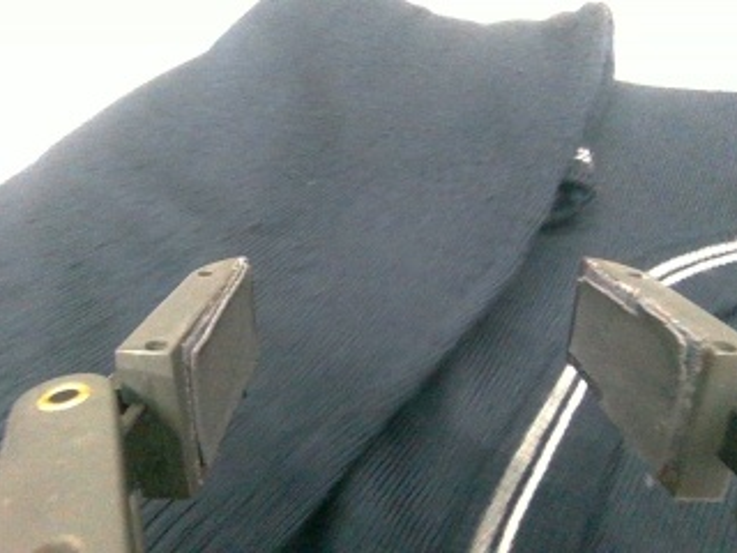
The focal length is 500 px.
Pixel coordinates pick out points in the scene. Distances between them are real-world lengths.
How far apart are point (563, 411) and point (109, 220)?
0.175 m

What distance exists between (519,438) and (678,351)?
0.075 meters

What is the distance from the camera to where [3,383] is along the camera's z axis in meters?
0.150

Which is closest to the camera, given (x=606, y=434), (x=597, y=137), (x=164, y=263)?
(x=606, y=434)

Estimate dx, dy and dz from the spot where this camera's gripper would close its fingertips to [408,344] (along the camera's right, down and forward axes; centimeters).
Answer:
(0.3, 1.5, 4.4)

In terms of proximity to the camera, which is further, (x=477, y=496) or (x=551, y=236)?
(x=551, y=236)

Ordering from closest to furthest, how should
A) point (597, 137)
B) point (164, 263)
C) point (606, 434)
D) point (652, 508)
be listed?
point (652, 508) → point (606, 434) → point (164, 263) → point (597, 137)

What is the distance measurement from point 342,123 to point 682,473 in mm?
193

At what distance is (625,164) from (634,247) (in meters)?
0.047

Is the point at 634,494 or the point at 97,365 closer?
the point at 634,494

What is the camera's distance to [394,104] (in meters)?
0.233

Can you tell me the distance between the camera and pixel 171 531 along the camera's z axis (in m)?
0.105

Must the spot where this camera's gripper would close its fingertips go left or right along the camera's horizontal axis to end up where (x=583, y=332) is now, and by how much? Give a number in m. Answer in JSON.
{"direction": "right", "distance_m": 0.033}

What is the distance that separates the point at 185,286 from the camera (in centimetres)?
9.1

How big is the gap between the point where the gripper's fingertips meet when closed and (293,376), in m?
0.055

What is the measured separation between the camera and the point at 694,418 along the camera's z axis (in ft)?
0.232

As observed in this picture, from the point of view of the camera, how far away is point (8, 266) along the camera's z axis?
0.179 meters

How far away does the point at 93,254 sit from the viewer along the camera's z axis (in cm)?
18.3

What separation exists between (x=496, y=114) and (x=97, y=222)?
173 mm

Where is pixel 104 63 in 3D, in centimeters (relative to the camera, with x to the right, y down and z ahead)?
(-16.4, -13.2, 31.0)

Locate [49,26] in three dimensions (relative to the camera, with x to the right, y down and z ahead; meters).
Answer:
(-0.225, -0.177, 0.352)

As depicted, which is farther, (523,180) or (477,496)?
(523,180)

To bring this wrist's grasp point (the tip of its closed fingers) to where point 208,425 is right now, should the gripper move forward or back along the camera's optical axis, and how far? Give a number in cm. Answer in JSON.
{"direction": "back", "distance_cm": 3.2}

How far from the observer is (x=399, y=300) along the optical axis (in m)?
0.168

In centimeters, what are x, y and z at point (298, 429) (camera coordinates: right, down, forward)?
(-2.0, 4.3, 14.1)

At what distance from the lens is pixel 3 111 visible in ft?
0.903

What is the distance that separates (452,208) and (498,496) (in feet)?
0.345
